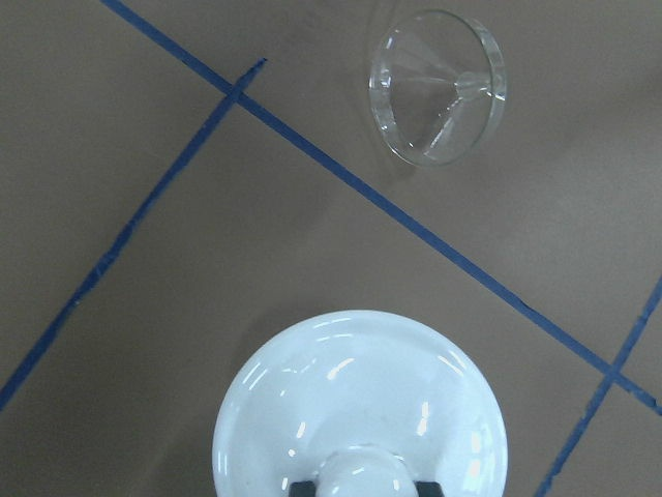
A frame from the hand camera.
<question>What depth would a depth sensor at the camera report for the spot at pixel [588, 343]?</question>
<answer>0.413 meters</answer>
<question>What distance separates the spot at pixel [259, 225] from the spot at pixel [163, 286]?</question>
<answer>0.090 meters</answer>
<question>Less than 0.2 meters from the camera: is that where the spot at pixel [259, 225] is? (yes/no)</question>
<answer>No</answer>
